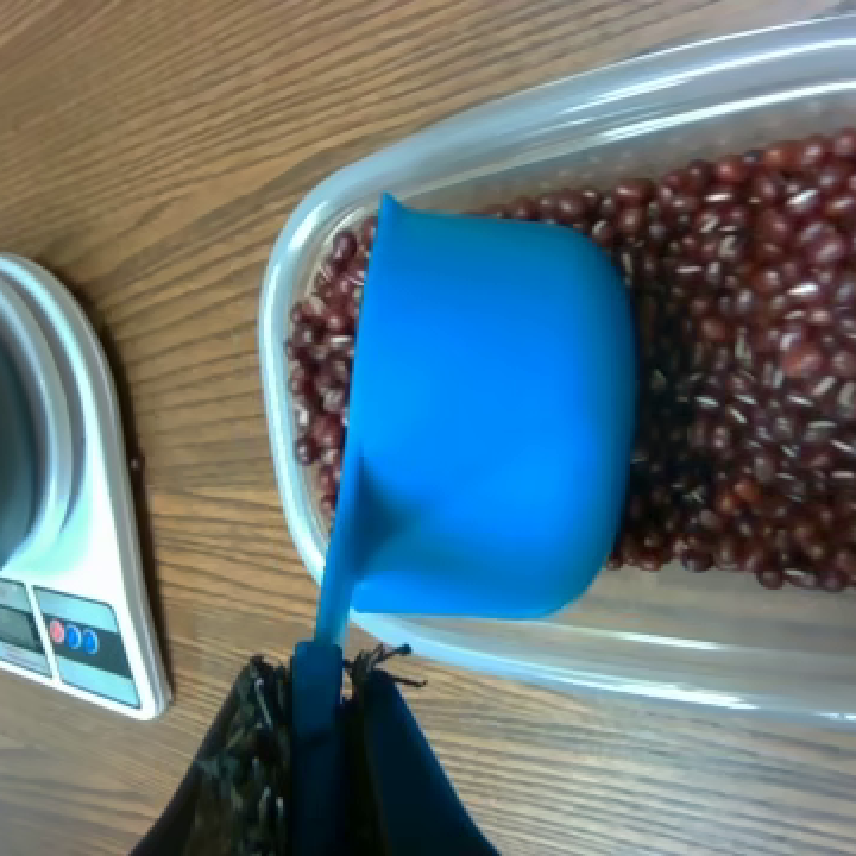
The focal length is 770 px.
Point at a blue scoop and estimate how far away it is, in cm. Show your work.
Location: (483, 474)
Opposite edges: (350, 419), (626, 458)
Apparent size = sqrt((626 - 350)^2 + (458 - 419)^2) = 279 px
Real size: about 4.4 cm
Distance = focal length * real size / apparent size = 770 * 4.4 / 279 = 12.1 cm
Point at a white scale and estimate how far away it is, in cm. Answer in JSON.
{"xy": [63, 619], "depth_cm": 37.5}
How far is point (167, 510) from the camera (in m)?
0.342
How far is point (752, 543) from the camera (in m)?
0.166
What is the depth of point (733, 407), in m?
0.168
